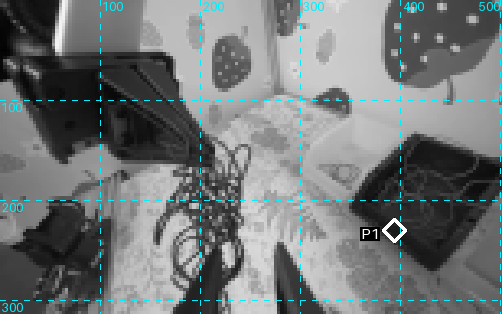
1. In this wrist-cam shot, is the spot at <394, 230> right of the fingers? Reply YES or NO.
YES
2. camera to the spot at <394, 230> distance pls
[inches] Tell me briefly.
It's about 11in away.
